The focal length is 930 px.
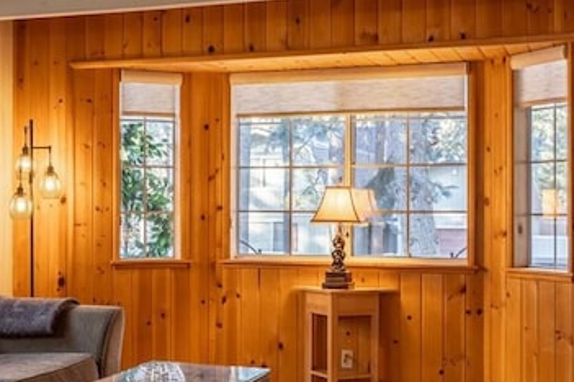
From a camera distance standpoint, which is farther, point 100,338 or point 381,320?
point 381,320

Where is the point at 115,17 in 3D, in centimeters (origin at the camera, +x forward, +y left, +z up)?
(551, 102, 104)

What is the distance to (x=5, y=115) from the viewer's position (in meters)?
5.58

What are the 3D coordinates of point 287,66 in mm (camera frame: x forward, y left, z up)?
(5675, 3, 754)

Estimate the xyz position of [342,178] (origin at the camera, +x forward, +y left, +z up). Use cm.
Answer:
(581, -34, 7)

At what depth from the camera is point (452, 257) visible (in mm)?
5649

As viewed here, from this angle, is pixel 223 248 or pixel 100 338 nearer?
pixel 100 338

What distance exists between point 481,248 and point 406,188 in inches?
22.5

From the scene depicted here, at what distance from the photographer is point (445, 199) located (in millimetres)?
5679

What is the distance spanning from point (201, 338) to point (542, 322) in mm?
2019

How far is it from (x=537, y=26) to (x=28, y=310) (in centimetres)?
290

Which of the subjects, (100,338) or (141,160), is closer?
(100,338)

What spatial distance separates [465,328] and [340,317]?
0.72 m

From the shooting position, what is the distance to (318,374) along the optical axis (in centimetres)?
557

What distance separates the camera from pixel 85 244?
5.64 m

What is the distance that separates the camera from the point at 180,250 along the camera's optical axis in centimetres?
582

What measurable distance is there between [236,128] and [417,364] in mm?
1828

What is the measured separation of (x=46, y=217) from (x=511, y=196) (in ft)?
8.97

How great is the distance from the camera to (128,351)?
224 inches

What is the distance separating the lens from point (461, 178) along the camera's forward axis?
5648mm

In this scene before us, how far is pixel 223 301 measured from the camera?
5.81 metres
